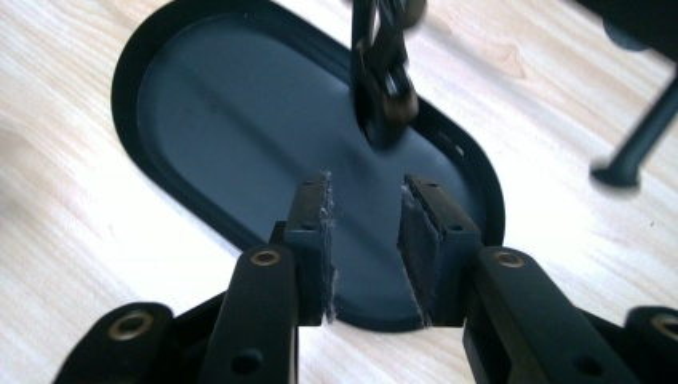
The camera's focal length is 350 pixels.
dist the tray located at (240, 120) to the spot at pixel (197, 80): 4.8 centimeters
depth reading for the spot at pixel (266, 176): 26.0 centimeters
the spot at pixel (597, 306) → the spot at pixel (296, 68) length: 28.2 centimeters
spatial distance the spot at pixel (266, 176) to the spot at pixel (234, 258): 6.5 centimeters
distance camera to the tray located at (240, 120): 26.5 centimeters
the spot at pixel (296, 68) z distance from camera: 26.8 centimeters
